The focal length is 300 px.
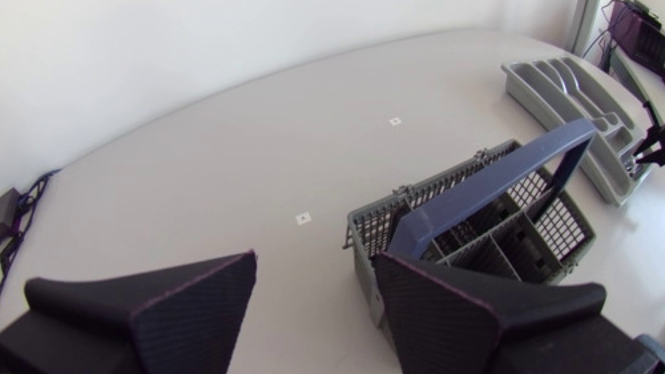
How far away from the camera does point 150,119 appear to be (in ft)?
1.900

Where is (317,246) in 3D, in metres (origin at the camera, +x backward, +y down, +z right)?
(-0.372, 0.075, -0.019)

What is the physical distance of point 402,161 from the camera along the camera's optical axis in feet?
1.461

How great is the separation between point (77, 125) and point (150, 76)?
219 millimetres

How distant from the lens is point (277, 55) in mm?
611

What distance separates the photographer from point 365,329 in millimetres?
305

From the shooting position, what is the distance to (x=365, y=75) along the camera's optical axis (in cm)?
59.4

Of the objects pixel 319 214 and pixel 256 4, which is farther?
pixel 256 4

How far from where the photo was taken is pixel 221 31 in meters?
0.517

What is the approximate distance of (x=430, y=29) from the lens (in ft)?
2.344

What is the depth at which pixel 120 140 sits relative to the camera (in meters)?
0.549

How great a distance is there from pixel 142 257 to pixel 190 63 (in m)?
0.397

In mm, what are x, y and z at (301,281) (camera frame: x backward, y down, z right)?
(-345, 112, -36)

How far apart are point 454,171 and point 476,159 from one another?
0.108ft

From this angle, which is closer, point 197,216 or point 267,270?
point 267,270

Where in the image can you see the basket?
[474, 222]

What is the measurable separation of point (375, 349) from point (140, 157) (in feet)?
1.736
